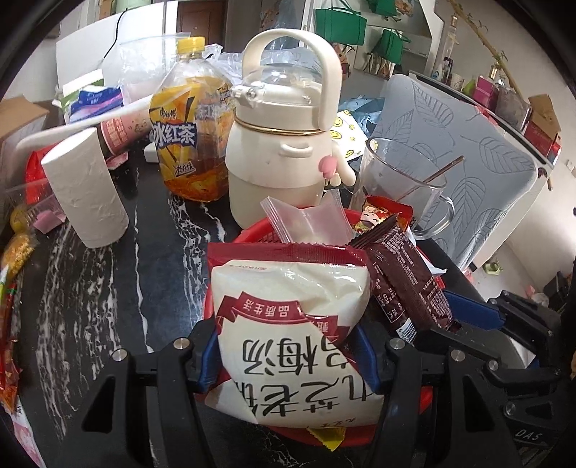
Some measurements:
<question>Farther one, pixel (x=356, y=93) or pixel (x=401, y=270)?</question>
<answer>pixel (x=356, y=93)</answer>
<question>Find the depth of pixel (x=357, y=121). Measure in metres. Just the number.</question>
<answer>1.325</answer>
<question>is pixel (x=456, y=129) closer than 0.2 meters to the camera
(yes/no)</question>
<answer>No</answer>
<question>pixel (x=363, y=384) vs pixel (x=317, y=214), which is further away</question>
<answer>pixel (x=317, y=214)</answer>
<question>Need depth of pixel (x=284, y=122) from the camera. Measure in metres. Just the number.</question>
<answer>0.136</answer>
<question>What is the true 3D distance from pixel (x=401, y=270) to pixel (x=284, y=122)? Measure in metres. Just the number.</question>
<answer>0.121</answer>
